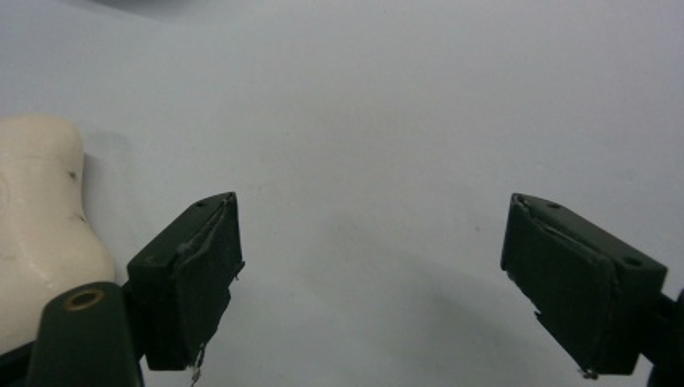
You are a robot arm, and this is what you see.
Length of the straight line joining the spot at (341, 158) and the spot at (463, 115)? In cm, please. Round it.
The distance is about 6 centimeters.
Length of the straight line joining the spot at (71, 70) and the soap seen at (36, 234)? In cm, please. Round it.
The distance is about 12 centimeters.
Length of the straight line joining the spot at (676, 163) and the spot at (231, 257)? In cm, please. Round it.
The distance is about 19 centimeters.
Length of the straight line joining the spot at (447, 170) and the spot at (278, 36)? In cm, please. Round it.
The distance is about 12 centimeters.
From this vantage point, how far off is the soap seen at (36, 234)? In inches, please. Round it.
I'd say 4 inches.
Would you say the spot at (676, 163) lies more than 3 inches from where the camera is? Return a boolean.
True
